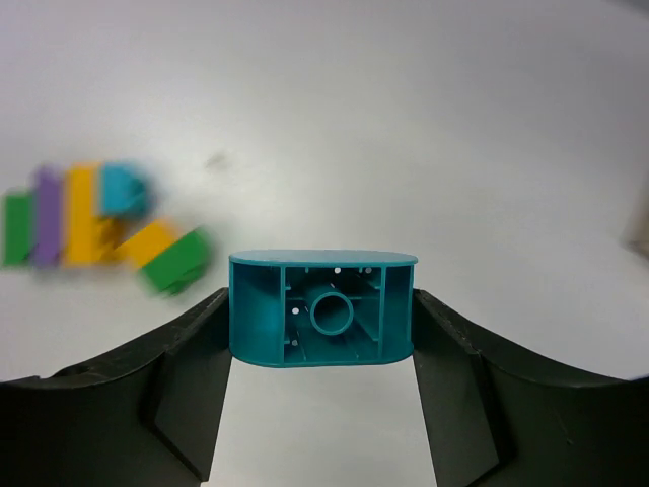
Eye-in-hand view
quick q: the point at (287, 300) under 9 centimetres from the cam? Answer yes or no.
no
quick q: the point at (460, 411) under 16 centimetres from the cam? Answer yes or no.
yes
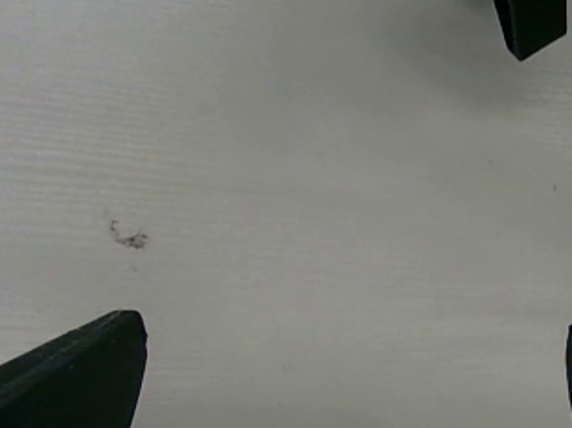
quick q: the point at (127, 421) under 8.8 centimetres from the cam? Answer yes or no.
no
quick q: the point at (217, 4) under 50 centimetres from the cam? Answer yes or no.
yes
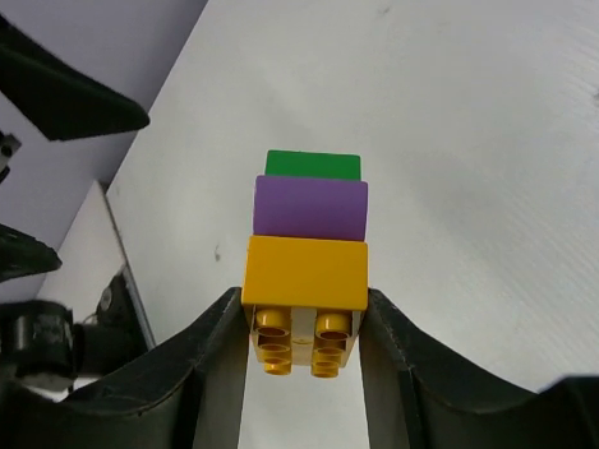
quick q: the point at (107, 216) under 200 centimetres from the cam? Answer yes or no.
yes
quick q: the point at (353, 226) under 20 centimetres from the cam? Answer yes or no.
yes
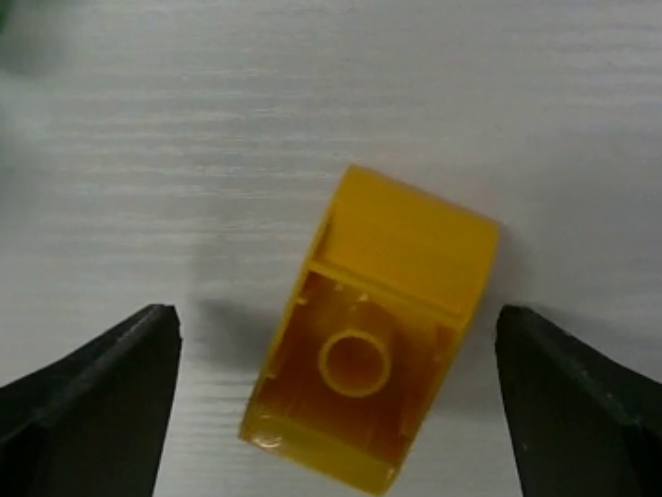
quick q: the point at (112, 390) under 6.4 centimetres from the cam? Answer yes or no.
no
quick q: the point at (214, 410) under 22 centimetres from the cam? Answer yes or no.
yes
